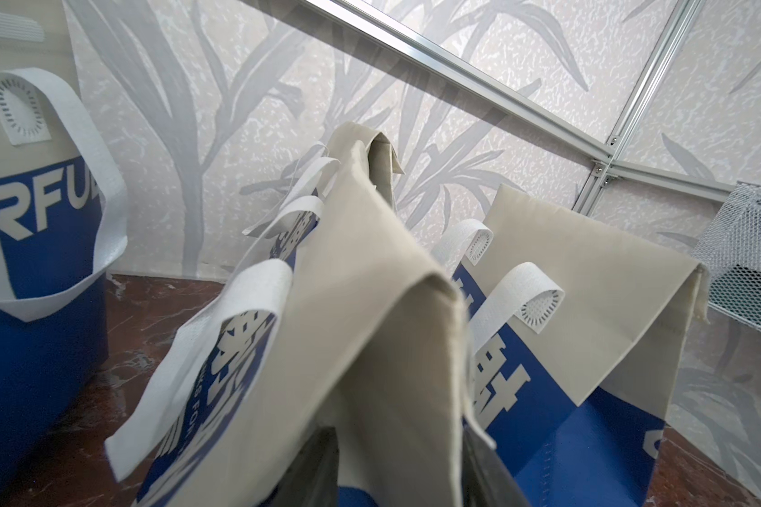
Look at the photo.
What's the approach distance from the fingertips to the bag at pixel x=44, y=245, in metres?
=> Around 0.101 metres forward.
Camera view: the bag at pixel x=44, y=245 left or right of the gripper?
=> I'd say left.
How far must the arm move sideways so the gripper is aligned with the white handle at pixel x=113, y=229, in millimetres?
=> Approximately 195 millimetres left.
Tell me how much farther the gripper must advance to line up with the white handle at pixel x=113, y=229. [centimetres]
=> The white handle at pixel x=113, y=229 is 13.5 centimetres ahead.
